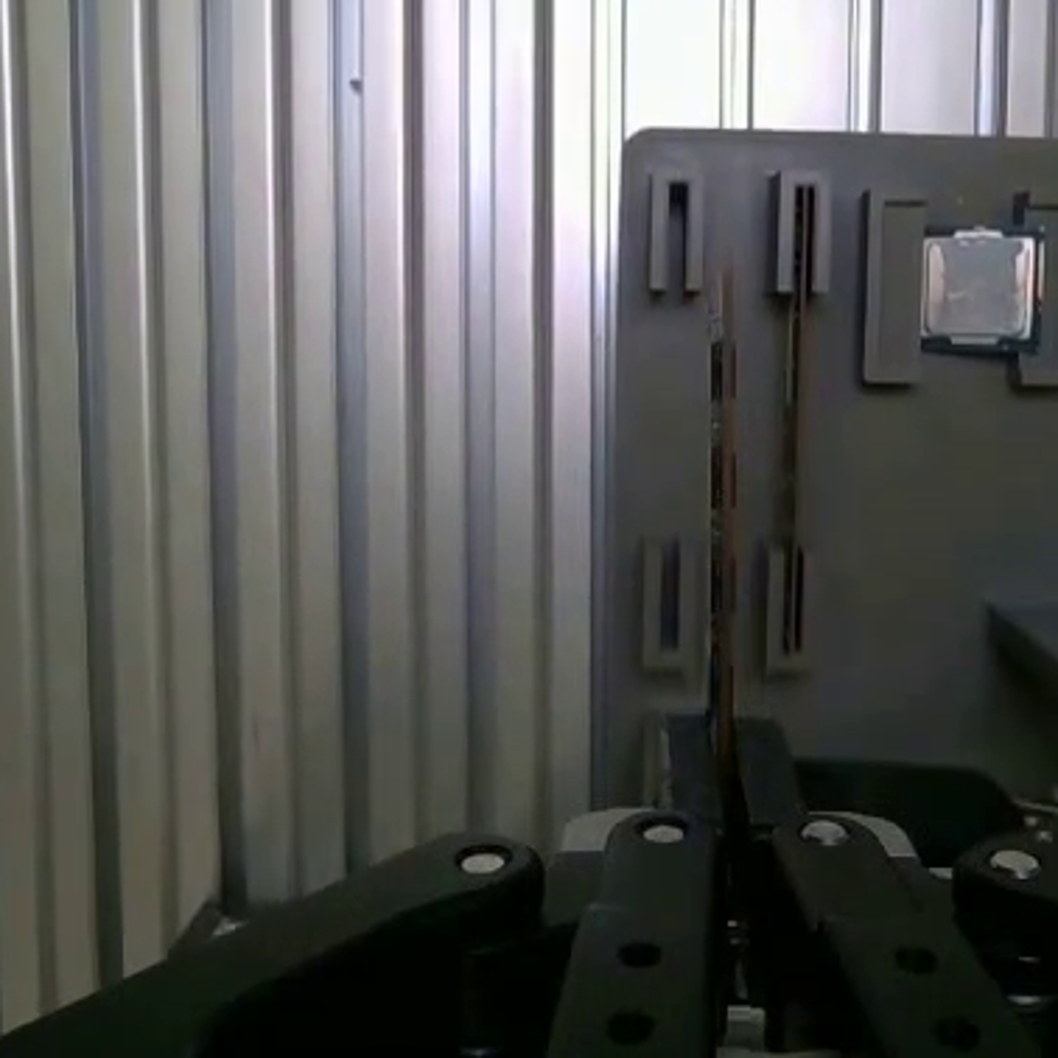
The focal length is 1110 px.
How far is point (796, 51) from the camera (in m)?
0.33
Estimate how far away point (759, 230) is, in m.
0.33
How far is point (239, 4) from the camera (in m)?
0.33
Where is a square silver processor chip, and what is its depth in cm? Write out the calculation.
Location: (983, 272)
Edges: (979, 345), (983, 230)
Apparent span = sqrt((983 - 979)^2 + (345 - 230)^2) = 115 px
Real span ≈ 3.4 cm
Depth = focal length * real span / apparent span = 1110 * 3.4 / 115 = 32.8 cm
